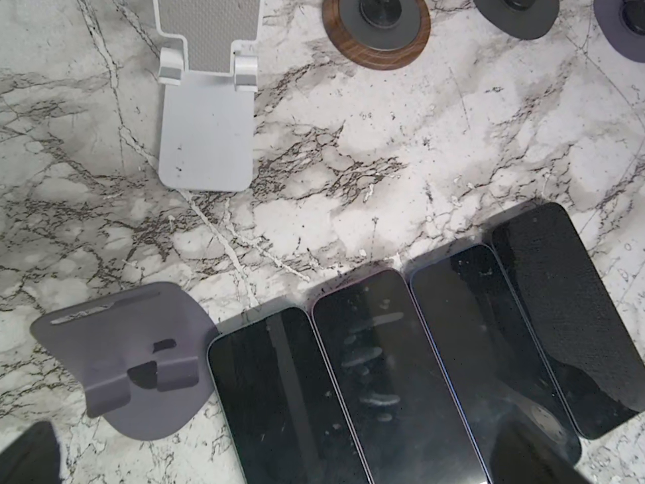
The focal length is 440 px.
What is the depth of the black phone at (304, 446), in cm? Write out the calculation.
True size: about 6.9 cm
Endpoints: (242, 468), (349, 431)
Size in pixels = sqrt((349 - 242)^2 + (468 - 431)^2) = 113 px
Distance = focal length * true size / size in pixels = 440 * 6.9 / 113 = 26.9 cm
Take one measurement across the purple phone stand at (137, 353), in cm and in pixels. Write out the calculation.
True size: about 8.9 cm
Endpoints: (84, 390), (203, 309)
Size in pixels = sqrt((203 - 84)^2 + (390 - 309)^2) = 144 px
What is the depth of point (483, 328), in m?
0.310
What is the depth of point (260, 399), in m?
0.278
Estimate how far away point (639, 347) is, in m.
0.332
